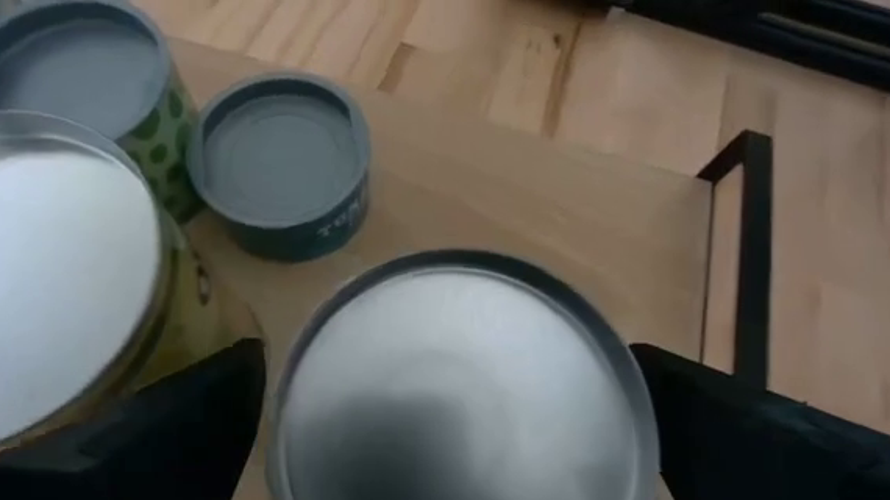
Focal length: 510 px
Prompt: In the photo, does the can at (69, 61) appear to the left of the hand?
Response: yes

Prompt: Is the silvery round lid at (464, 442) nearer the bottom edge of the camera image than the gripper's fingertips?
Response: Yes.

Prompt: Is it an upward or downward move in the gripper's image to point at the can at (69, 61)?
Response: Up from the camera's view.

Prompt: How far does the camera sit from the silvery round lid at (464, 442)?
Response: About 92mm.

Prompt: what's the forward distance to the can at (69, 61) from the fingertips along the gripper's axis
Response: 81mm along the approach axis.

